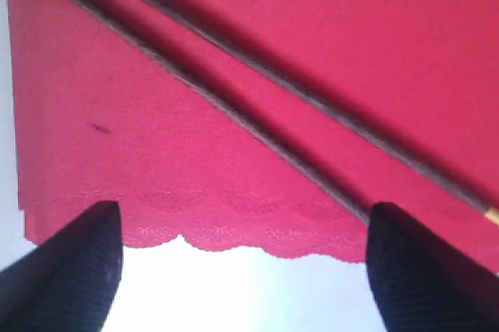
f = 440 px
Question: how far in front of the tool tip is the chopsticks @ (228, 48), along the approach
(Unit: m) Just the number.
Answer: 0.074

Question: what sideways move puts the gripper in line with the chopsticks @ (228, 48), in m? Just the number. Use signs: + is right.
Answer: -0.007

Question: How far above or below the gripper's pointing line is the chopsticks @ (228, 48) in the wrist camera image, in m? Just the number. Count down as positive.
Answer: -0.036

